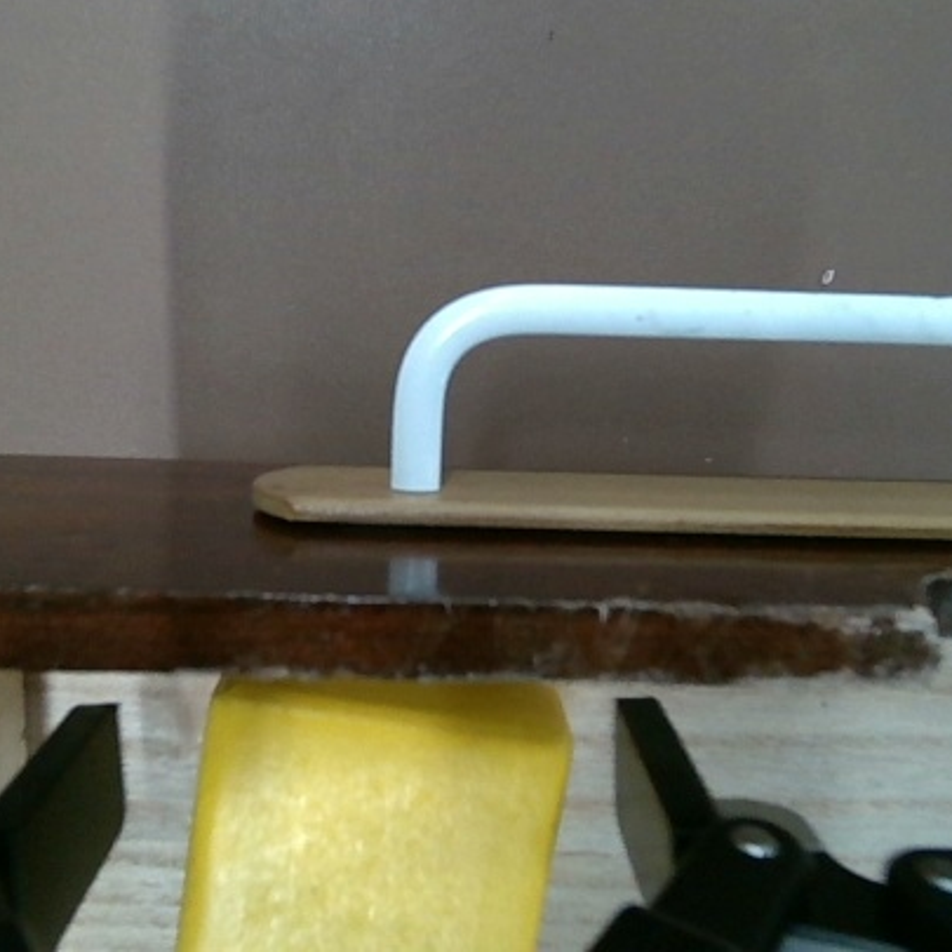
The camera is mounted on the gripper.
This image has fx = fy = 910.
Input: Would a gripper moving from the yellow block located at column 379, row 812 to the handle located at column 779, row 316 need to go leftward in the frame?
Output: No
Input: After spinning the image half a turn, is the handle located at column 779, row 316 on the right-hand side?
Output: No
